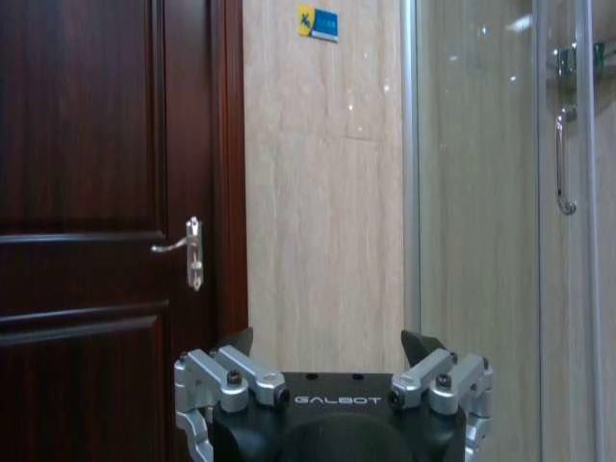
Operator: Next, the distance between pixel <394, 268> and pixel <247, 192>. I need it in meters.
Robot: 0.484
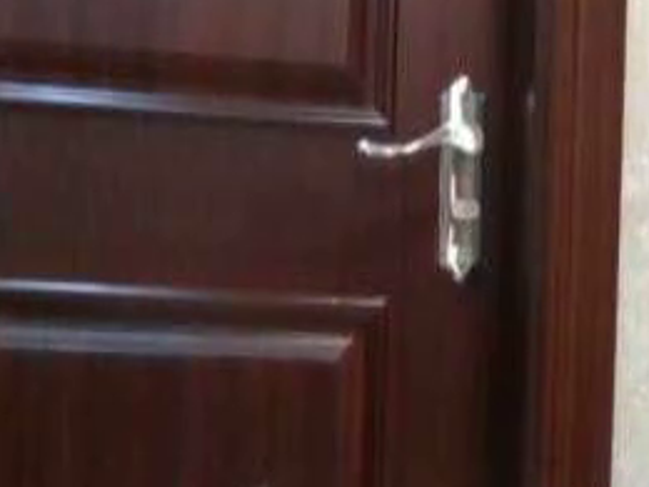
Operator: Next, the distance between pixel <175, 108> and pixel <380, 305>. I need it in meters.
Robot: 0.240
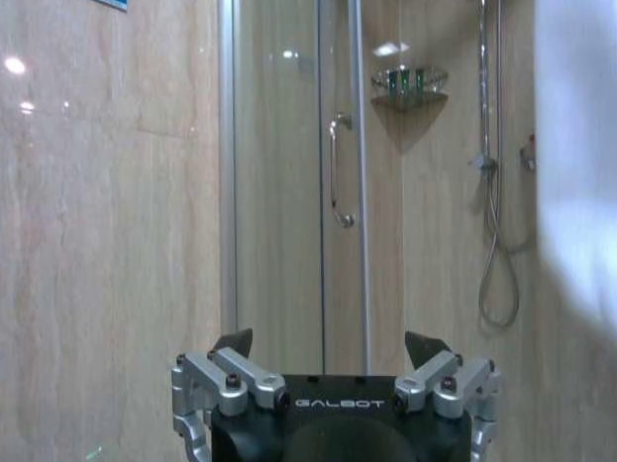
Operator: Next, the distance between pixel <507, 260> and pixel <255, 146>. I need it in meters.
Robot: 0.939
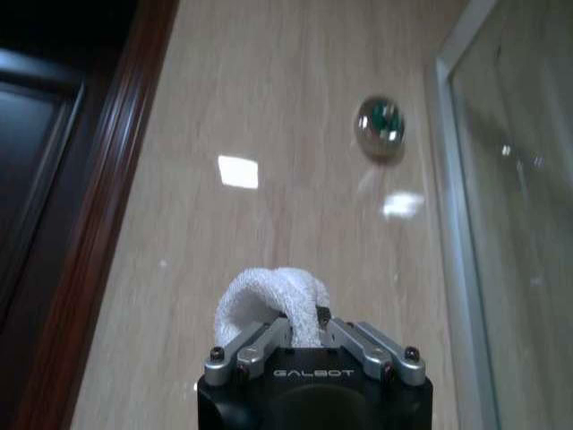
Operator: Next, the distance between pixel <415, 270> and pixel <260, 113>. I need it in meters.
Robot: 0.329
